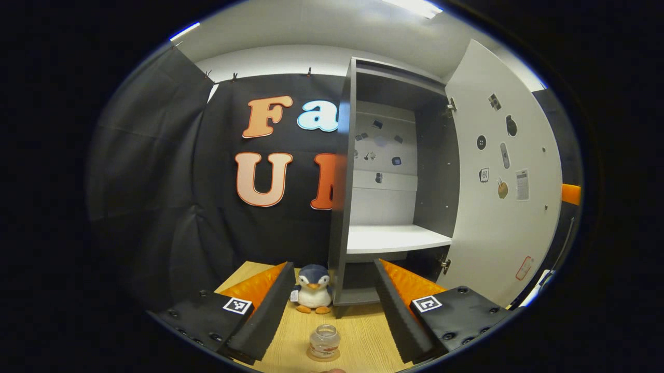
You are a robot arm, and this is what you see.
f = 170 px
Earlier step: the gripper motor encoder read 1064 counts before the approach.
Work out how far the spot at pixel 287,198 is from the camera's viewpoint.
80.8 centimetres
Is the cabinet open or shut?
Wide open
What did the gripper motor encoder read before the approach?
1064 counts
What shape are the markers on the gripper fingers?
The markers on the gripper fingers are square.
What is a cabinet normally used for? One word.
Storage
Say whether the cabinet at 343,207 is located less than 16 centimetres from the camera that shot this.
No
